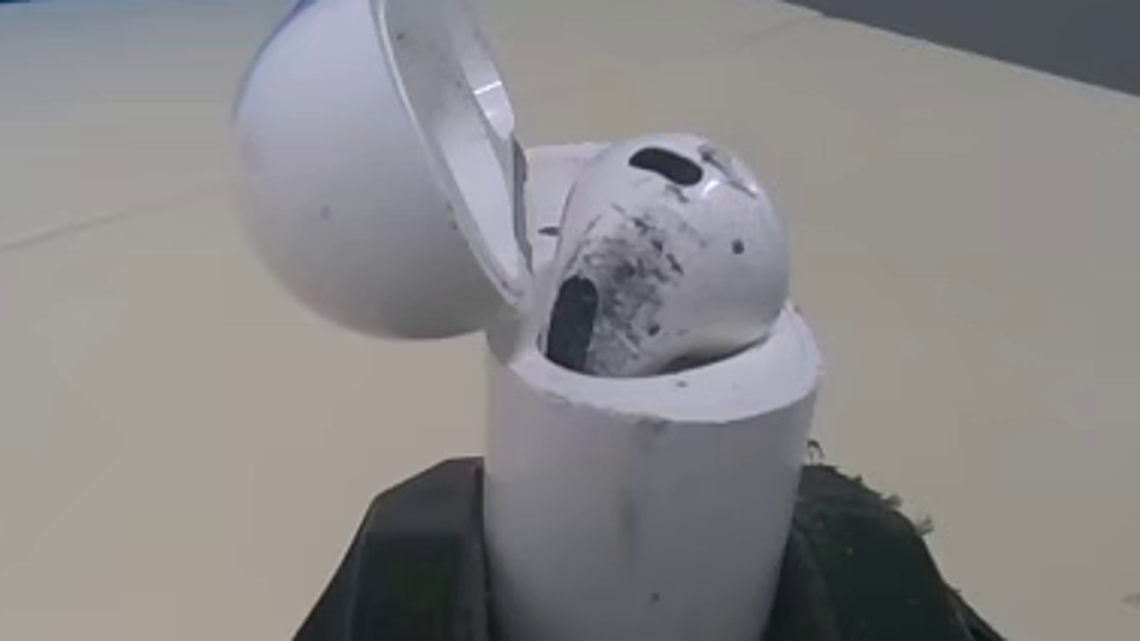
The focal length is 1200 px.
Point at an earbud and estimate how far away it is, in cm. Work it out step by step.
Pixel: (672, 261)
Edge pixels: (665, 134), (665, 370)
Size in the image = 370 - 134 = 236 px
Real size: about 1.4 cm
Depth = focal length * real size / size in the image = 1200 * 1.4 / 236 = 7.1 cm
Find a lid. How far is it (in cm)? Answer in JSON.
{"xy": [382, 164], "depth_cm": 6.3}
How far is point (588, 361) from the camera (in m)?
0.068
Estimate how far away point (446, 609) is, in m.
0.067
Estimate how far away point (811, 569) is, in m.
0.071
